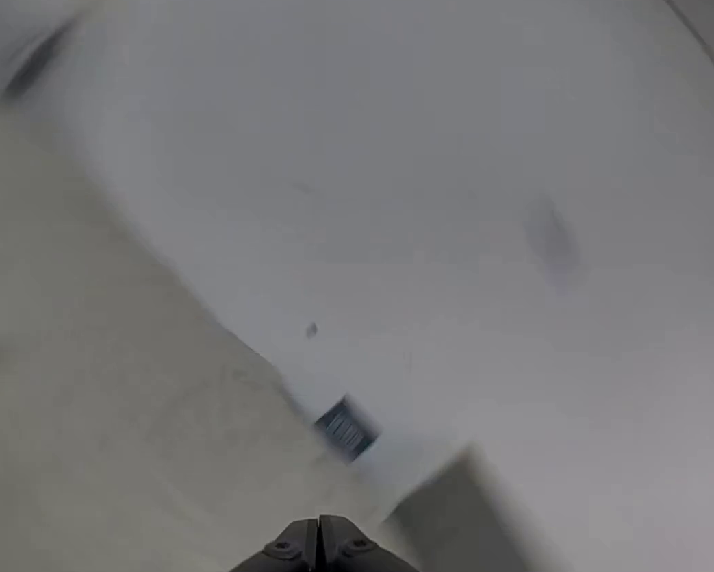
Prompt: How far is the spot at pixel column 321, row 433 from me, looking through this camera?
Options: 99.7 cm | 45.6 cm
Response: 99.7 cm

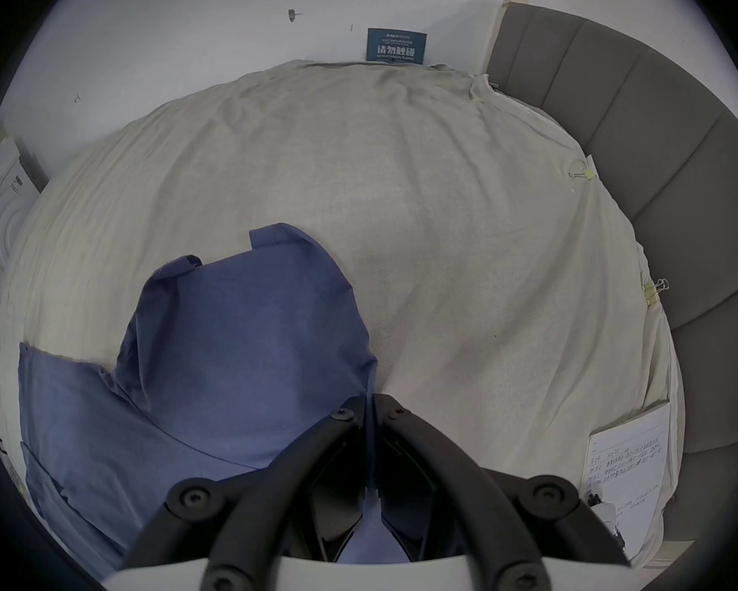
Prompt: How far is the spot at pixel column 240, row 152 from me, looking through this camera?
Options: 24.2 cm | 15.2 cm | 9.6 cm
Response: 24.2 cm

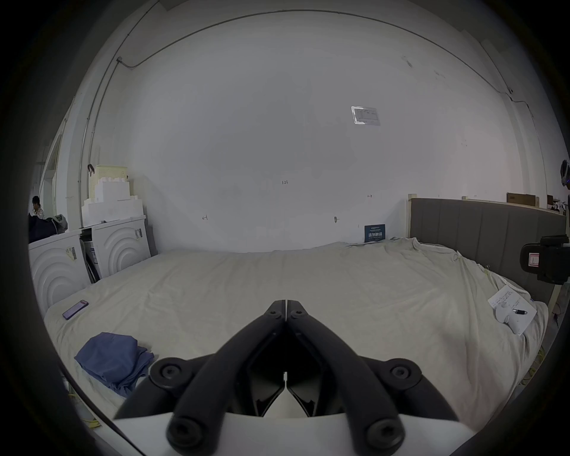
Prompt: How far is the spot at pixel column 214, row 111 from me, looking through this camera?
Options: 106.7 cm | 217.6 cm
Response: 106.7 cm

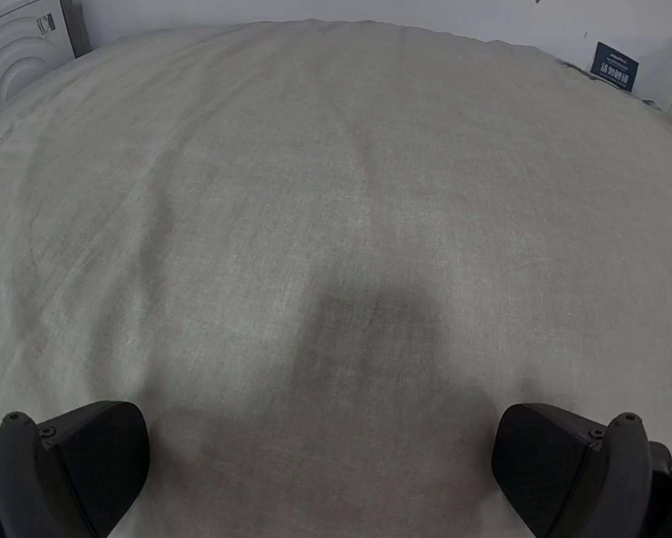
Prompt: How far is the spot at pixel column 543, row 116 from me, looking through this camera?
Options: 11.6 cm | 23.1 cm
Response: 23.1 cm

